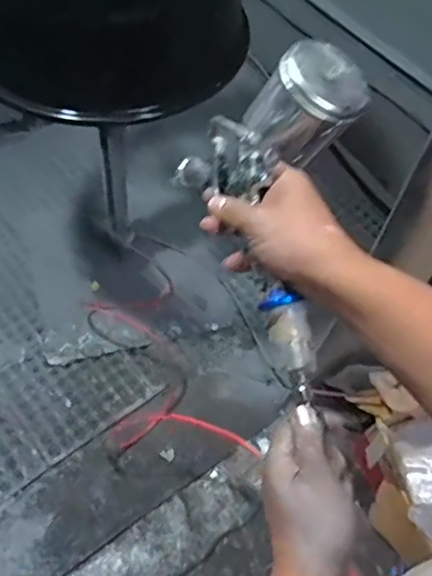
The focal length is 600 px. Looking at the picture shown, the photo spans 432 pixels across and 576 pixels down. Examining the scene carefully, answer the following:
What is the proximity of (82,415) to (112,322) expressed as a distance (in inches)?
11.04

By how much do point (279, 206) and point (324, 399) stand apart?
3.718 ft

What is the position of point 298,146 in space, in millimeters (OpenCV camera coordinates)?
(68, -117, 505)

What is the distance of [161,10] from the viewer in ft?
3.19

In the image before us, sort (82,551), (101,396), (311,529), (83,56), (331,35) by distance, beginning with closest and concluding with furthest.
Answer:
(311,529) < (83,56) < (82,551) < (101,396) < (331,35)

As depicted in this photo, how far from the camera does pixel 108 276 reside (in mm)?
1850

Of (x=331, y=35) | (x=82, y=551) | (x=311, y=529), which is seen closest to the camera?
(x=311, y=529)

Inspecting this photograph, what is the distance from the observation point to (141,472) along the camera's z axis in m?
1.50

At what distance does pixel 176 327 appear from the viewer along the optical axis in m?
1.68

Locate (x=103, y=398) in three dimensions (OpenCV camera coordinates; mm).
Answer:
(-298, 291, 1565)

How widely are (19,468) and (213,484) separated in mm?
474

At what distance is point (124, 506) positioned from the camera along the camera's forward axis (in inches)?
56.86

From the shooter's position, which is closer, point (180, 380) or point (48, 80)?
point (48, 80)

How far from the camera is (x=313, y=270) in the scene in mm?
449

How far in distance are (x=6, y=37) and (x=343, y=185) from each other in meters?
1.34

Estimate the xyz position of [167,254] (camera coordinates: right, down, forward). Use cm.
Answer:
(-14.2, -9.6, 172.9)

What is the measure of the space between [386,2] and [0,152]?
124.1 cm

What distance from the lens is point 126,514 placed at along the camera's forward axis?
1.43 metres

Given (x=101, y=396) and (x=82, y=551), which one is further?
(x=101, y=396)

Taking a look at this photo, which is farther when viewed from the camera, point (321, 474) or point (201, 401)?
point (201, 401)

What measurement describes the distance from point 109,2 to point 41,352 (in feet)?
3.20

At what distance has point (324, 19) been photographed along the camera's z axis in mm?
1796

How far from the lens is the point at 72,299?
1.75 metres
